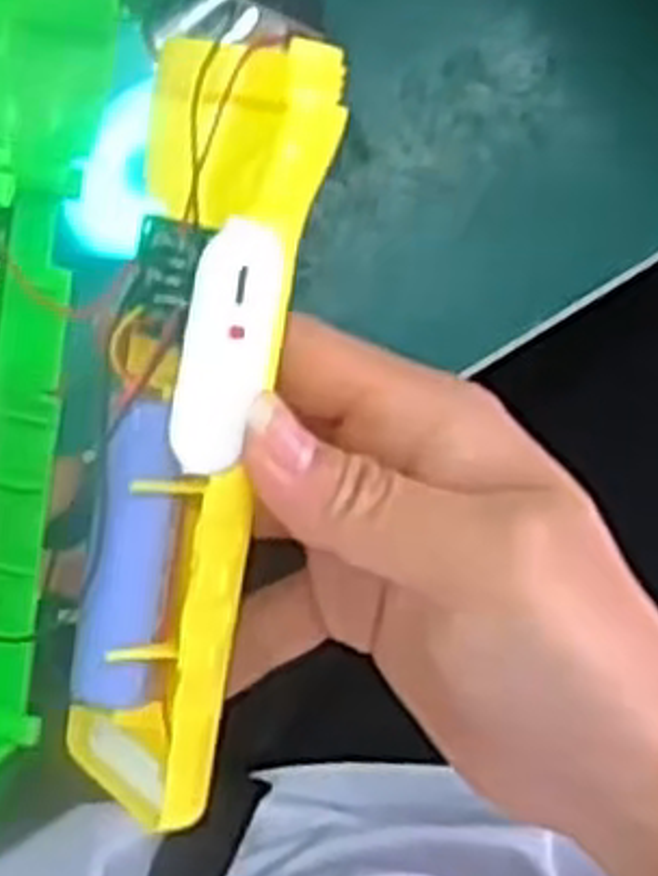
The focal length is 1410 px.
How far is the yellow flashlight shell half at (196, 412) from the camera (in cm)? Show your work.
Endpoints: (272, 36), (140, 827)
True size ~ 16.4 cm
Size in pixels = sqrt((272 - 140)**2 + (827 - 36)**2) = 802 px
Distance from the camera = focal length * true size / size in pixels = 1410 * 16.4 / 802 = 28.8 cm
